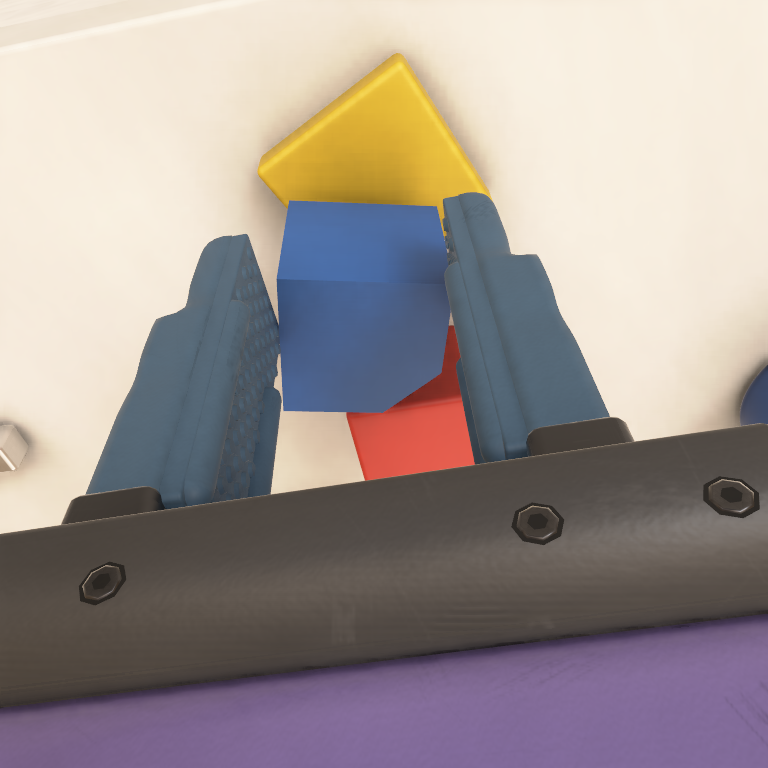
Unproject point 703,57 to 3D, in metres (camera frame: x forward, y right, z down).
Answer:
(0.178, 0.087, -0.089)

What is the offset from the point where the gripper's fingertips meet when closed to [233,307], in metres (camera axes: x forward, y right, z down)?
(-0.030, -0.022, 0.012)

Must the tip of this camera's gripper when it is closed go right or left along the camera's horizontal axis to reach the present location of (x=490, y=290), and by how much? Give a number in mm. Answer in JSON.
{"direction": "right", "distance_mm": 24}

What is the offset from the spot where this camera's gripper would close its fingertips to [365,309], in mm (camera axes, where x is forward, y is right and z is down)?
(1, 2, 9)

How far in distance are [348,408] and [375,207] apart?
0.179 feet

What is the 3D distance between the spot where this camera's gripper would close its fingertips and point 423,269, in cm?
1.6

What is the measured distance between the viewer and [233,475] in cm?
10.7

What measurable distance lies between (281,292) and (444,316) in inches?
1.50

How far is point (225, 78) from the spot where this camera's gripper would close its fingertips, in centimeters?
7.2

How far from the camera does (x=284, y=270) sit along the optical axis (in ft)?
0.487

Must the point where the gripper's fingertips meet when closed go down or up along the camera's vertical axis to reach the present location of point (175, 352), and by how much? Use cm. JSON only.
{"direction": "down", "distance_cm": 2.1}

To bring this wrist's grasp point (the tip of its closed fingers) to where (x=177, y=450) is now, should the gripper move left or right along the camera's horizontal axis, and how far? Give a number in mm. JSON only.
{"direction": "left", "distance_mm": 23}

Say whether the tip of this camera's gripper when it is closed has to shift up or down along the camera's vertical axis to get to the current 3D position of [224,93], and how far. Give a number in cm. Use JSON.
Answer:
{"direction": "up", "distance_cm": 5.3}

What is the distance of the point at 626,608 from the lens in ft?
0.177

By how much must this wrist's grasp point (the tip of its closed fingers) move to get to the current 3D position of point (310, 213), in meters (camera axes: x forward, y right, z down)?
(0.020, -0.013, -0.018)

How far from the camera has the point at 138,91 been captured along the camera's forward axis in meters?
0.179

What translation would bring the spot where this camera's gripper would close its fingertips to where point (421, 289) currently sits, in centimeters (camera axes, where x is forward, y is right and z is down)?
(-0.2, 1.5, 0.5)

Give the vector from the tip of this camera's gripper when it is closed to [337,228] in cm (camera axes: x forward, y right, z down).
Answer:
(1.4, -0.5, -1.3)

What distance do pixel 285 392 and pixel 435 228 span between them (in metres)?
0.057

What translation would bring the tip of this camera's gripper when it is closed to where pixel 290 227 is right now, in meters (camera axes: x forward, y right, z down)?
(0.013, -0.017, -0.013)
